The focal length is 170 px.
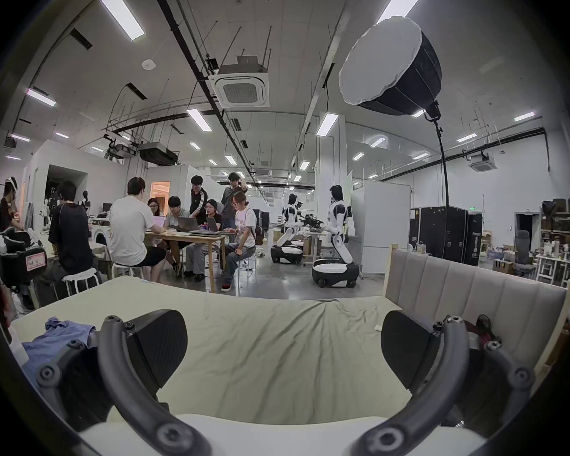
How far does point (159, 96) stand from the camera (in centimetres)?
375.8

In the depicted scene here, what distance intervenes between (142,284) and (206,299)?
0.523 meters

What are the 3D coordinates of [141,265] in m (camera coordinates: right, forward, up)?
(-1.487, 1.377, -0.394)

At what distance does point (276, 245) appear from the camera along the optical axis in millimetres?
3905

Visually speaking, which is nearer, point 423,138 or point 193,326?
point 193,326

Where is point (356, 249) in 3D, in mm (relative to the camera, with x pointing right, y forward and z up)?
(1410, 3239, -429)

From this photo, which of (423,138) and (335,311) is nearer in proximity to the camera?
(335,311)

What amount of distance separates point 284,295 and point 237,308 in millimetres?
1417

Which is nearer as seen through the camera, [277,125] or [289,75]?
[289,75]

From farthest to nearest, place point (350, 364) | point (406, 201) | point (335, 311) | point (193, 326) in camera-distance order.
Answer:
point (406, 201)
point (335, 311)
point (193, 326)
point (350, 364)

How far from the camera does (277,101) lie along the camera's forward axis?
503.2 centimetres

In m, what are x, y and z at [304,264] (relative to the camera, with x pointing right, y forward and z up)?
(0.435, 3.771, -0.807)

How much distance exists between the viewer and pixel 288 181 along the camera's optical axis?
8290mm

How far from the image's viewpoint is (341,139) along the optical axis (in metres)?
5.683

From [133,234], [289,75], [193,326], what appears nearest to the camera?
[193,326]

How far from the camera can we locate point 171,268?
8.491 feet

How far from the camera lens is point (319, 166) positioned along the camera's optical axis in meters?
5.878

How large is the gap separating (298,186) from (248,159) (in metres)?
3.071

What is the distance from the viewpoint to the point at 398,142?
610.9cm

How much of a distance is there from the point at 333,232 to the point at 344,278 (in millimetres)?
696

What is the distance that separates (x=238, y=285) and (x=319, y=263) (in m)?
1.282

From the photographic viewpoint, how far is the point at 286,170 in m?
8.579

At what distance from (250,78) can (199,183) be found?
1.995m
